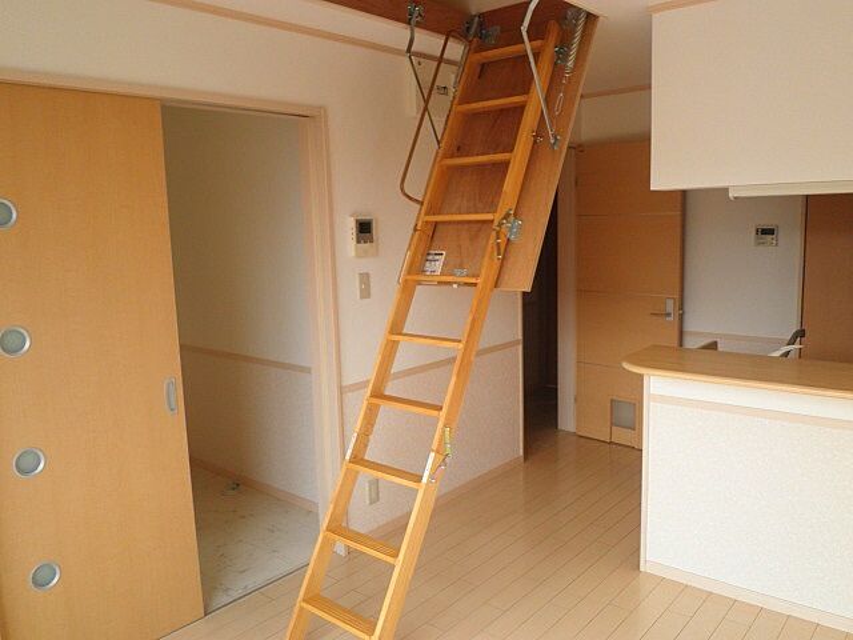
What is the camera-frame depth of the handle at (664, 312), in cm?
394.8
